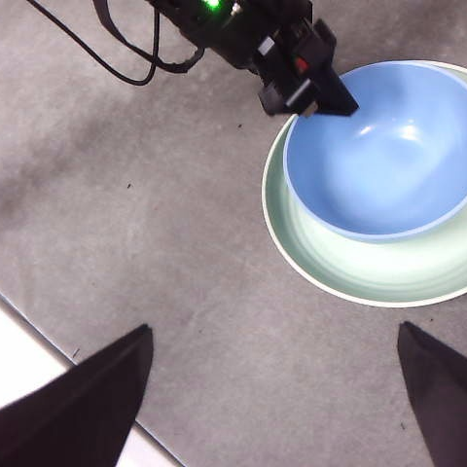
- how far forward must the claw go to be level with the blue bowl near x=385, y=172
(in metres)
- ~0.242 m.
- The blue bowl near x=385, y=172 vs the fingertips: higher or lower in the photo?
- Higher.
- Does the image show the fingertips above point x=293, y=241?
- No.
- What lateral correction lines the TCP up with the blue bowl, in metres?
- Right: 0.088 m.
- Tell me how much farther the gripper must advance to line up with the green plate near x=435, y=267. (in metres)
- ~0.175 m.
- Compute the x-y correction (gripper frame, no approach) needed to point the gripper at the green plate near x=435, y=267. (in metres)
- Right: 0.112 m and down: 0.062 m.
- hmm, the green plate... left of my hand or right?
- Right.
